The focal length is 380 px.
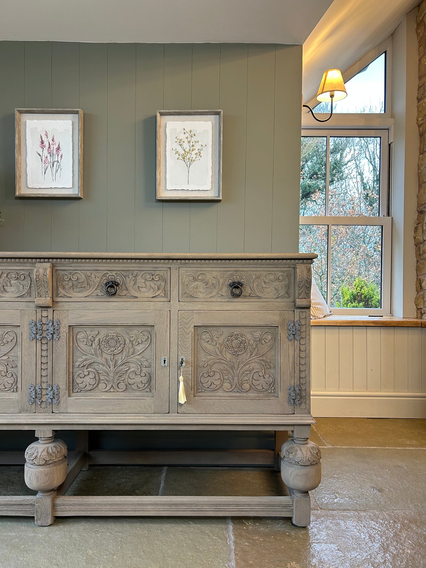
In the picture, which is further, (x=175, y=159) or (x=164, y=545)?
(x=175, y=159)

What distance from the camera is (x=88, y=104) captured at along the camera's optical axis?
2.03 metres

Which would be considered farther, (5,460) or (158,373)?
(5,460)

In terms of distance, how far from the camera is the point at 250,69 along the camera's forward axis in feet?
6.64

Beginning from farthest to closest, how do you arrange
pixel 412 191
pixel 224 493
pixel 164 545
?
pixel 412 191 → pixel 224 493 → pixel 164 545

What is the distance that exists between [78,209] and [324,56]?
78.7 inches

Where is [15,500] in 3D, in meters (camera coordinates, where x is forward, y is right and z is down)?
(1.50, -0.79, 0.86)

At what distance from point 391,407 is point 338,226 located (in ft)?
4.80

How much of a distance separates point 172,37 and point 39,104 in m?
0.79

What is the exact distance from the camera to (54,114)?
2.00 meters

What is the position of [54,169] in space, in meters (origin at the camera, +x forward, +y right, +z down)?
(2.00, -0.84, -0.61)

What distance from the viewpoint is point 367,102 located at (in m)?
3.15

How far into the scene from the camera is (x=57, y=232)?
2.04 m

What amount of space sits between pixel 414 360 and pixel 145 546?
230cm

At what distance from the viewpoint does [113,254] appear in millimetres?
1497

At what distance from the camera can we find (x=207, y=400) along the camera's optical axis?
1535mm

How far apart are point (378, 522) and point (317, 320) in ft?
4.77

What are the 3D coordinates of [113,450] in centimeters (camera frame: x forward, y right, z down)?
(207, -55, 91)

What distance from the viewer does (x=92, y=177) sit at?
2.03m

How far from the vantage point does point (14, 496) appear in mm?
1506

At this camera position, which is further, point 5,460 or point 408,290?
point 408,290

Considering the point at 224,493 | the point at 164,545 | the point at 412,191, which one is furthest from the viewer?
the point at 412,191

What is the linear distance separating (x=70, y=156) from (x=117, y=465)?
5.47 ft
